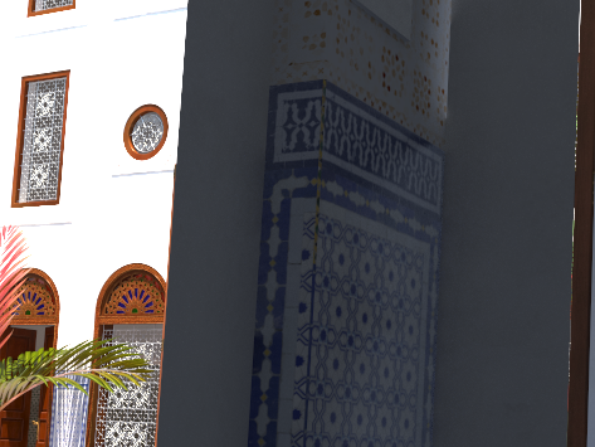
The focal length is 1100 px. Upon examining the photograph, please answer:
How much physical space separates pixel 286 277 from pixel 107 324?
6.47m

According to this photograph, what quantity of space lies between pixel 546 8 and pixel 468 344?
442mm

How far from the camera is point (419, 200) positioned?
139cm

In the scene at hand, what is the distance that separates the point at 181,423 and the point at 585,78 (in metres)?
1.53

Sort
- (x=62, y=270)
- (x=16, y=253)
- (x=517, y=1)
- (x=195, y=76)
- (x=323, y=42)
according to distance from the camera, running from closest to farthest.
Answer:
(x=195, y=76)
(x=323, y=42)
(x=517, y=1)
(x=16, y=253)
(x=62, y=270)

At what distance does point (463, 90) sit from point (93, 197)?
6510mm

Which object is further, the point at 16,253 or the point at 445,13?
the point at 16,253

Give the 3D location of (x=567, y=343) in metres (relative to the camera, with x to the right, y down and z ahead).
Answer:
(0.33, 0.14, 1.31)

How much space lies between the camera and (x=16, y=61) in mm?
8416

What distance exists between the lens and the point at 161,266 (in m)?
7.32

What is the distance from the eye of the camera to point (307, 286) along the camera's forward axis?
3.83 ft

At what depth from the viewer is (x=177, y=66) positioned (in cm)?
758

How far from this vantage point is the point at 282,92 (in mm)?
1235

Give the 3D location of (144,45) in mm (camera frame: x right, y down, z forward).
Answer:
(-1028, -1192, 7780)

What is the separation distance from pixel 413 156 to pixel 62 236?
6.72m

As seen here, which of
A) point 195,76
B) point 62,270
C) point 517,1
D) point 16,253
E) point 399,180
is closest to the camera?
point 195,76

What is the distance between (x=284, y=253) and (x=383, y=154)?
0.66ft

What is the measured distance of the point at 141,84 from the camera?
25.4 ft

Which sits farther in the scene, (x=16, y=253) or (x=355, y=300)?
(x=16, y=253)

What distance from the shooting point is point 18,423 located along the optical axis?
8.08 meters

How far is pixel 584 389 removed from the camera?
219 cm

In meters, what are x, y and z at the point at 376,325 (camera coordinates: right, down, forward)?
(0.09, 0.12, 1.28)

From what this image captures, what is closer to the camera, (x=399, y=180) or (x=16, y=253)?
(x=399, y=180)
